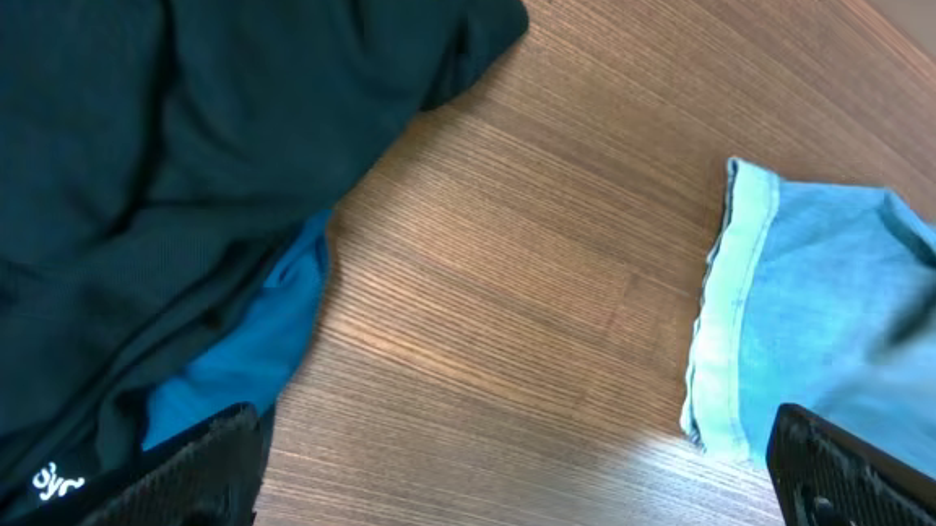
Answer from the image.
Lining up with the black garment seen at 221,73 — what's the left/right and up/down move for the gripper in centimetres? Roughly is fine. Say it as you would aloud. ten centimetres to the left, then five centimetres up
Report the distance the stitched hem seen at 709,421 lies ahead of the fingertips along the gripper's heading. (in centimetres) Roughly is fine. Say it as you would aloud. eighteen centimetres
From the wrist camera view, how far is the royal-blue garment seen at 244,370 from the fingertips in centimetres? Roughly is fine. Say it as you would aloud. seventeen centimetres
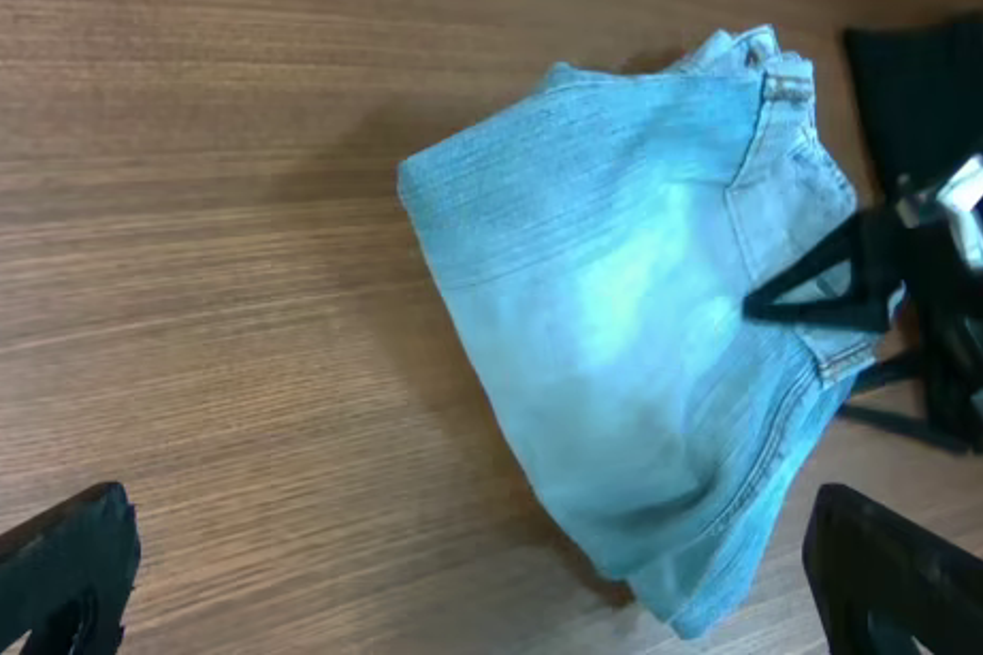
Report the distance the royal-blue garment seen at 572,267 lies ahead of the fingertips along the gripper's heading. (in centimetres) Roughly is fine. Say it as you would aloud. eighteen centimetres
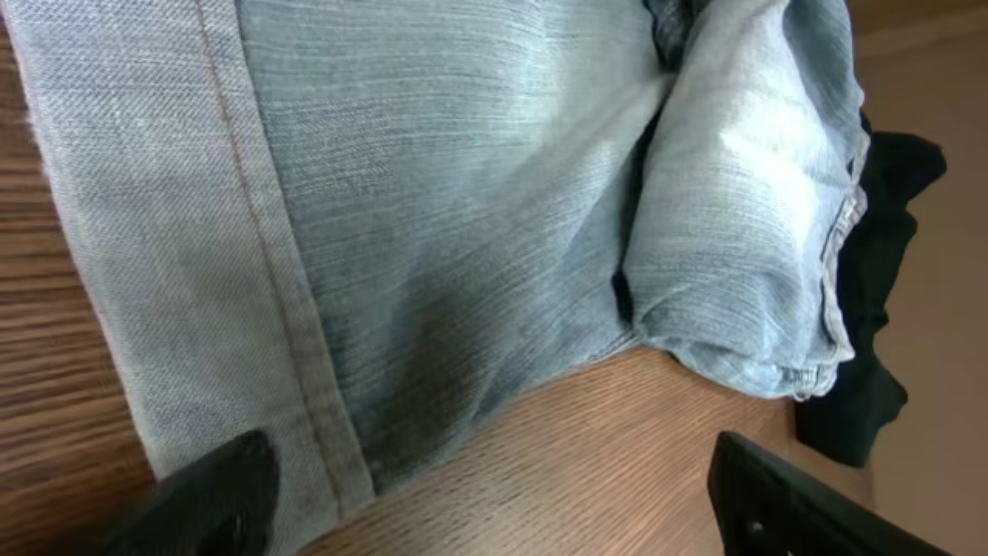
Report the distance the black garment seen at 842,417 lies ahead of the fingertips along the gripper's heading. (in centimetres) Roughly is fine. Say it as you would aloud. twenty-two centimetres
